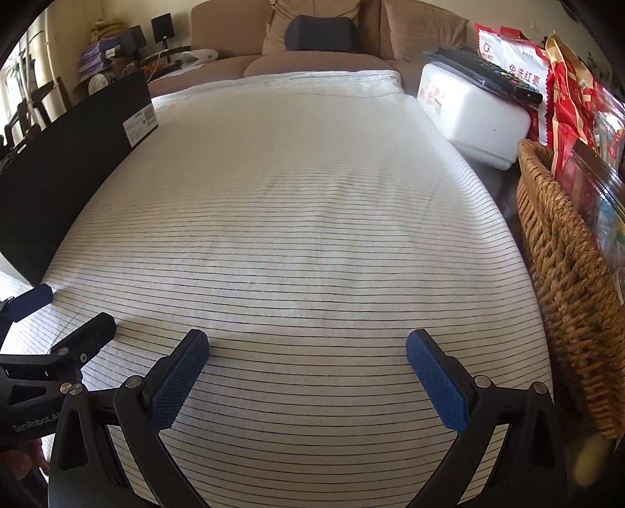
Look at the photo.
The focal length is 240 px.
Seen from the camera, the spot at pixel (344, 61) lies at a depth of 72.0 cm.
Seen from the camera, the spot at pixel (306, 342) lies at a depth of 11.4 cm.
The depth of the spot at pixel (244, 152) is 22.0 cm.
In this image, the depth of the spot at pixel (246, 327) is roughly 11.9 cm.
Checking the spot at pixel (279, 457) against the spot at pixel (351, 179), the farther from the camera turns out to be the spot at pixel (351, 179).
